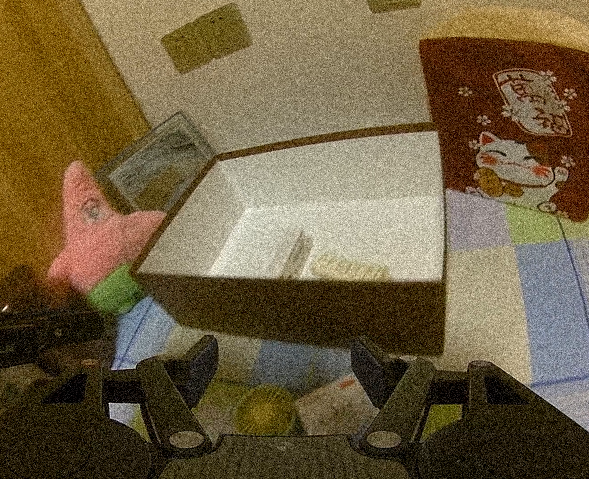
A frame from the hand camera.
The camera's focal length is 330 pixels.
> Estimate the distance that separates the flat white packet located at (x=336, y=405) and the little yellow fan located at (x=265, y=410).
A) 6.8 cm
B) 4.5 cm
A
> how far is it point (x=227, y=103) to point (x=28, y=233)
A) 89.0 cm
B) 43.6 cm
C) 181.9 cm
B
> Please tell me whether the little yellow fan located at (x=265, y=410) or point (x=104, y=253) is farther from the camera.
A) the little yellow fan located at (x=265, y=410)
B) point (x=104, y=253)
B
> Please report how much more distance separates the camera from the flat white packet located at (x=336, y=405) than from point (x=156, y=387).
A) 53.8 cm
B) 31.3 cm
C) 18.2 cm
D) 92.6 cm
C
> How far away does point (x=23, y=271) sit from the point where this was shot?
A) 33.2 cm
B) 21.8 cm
A
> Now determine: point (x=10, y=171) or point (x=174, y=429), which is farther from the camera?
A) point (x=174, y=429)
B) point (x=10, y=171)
B
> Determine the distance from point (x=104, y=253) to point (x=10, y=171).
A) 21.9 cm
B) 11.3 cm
A
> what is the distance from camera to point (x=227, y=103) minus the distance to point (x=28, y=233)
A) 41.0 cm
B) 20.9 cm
B
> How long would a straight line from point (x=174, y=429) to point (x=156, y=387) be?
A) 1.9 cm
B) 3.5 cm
A
